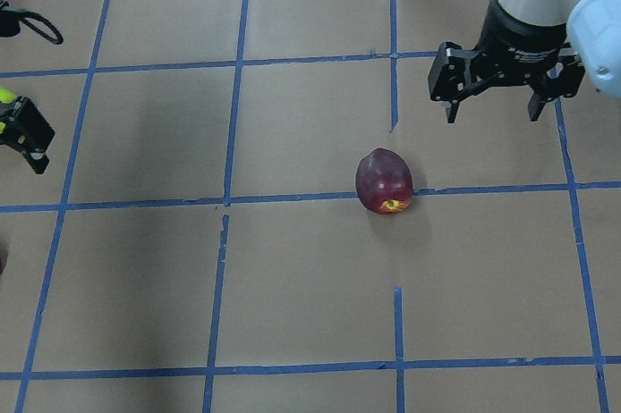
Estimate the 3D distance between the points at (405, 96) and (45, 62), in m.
0.594
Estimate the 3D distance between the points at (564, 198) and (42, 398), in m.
0.735
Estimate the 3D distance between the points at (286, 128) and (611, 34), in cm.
64.2
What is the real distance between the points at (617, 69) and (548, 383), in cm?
50.0
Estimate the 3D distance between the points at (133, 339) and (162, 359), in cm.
5.1
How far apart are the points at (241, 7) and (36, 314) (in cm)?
56.5
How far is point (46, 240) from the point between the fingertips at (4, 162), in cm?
20.9
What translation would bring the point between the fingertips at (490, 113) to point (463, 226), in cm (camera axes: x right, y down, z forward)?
-0.6, 13.1, 17.5
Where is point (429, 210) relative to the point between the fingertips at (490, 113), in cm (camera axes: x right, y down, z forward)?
-5.2, 10.9, 18.6
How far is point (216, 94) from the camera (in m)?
0.975
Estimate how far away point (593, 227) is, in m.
0.845
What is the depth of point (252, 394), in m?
0.777
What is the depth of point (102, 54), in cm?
101.4
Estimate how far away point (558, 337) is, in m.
0.790
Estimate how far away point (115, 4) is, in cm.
105.8
